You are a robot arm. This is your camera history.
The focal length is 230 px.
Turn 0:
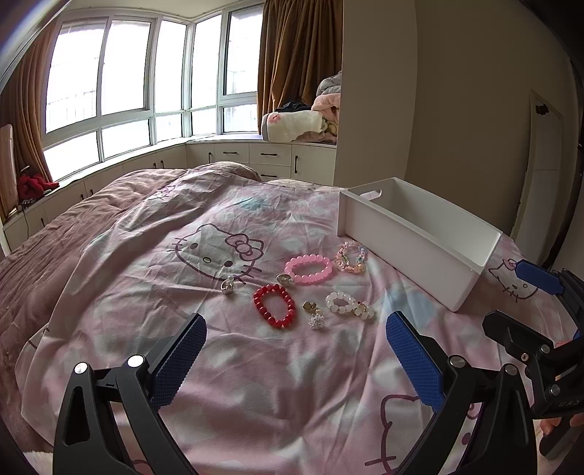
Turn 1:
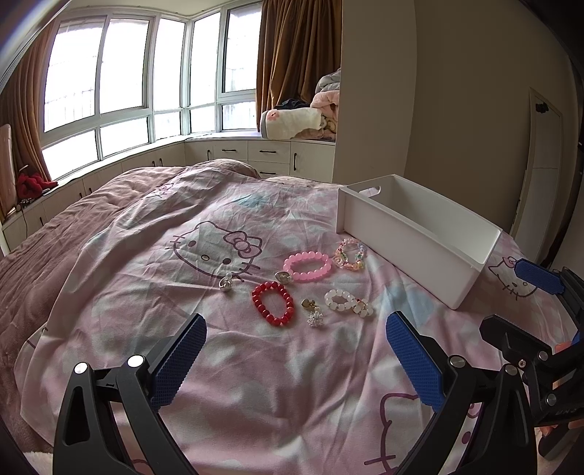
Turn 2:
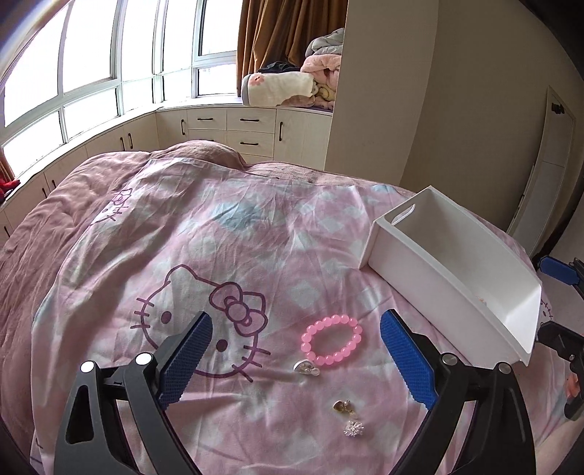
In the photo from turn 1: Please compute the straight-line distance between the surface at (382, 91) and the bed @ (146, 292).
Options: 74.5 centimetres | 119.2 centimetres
119.2 centimetres
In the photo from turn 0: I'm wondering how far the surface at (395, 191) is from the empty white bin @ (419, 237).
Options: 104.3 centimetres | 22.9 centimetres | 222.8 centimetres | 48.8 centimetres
22.9 centimetres
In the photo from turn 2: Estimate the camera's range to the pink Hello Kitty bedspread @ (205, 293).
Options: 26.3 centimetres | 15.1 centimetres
26.3 centimetres
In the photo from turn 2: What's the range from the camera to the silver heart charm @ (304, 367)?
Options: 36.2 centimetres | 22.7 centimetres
22.7 centimetres
